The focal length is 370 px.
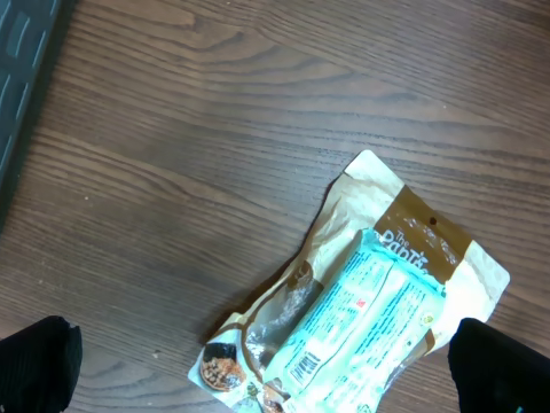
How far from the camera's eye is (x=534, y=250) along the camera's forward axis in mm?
319

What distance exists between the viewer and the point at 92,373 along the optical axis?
29.7cm

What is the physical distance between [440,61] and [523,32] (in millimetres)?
70

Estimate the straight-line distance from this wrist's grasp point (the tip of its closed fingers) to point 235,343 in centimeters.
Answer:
19.9

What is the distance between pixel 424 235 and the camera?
0.952ft

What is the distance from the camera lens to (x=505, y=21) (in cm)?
30.6

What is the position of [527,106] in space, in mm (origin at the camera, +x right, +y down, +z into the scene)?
(204, -81, 311)

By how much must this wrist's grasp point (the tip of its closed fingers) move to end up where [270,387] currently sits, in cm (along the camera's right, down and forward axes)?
(0.4, 9.5, 17.1)

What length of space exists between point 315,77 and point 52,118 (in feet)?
0.692

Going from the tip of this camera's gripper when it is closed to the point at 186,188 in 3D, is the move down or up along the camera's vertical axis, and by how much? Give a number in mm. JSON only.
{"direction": "up", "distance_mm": 48}

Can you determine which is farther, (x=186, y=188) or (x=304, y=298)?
(x=186, y=188)

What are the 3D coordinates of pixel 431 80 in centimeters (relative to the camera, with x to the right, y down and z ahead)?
(12.4, -10.0, 30.4)

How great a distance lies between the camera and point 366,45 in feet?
0.978

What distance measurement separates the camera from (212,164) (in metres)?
0.294

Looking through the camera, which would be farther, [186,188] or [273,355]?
[186,188]

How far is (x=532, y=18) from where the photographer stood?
30.7 centimetres

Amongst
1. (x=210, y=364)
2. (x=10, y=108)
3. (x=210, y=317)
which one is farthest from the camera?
(x=210, y=317)

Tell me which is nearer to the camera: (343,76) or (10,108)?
(10,108)

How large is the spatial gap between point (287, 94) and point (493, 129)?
6.68 inches

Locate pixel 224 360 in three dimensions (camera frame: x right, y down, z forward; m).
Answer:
(-0.039, 0.117, 0.279)

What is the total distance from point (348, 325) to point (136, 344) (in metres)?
0.172

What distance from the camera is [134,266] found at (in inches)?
11.59

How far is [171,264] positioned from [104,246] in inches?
2.18

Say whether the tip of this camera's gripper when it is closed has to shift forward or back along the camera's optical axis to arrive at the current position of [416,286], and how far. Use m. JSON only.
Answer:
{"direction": "forward", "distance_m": 0.164}

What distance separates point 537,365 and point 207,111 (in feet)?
0.867

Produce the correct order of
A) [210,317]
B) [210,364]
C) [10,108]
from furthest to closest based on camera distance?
[210,317] → [210,364] → [10,108]

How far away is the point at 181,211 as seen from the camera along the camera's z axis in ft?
0.967
